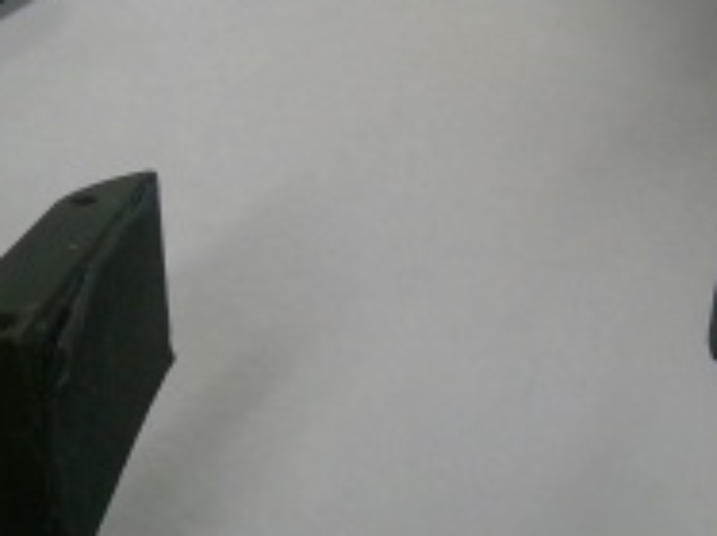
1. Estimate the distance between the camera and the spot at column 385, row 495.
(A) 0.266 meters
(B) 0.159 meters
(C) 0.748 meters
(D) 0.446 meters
(B)
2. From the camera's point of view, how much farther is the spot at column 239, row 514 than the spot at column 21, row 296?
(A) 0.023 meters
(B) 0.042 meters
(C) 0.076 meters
(C)
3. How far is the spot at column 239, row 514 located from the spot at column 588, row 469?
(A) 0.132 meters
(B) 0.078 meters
(B)
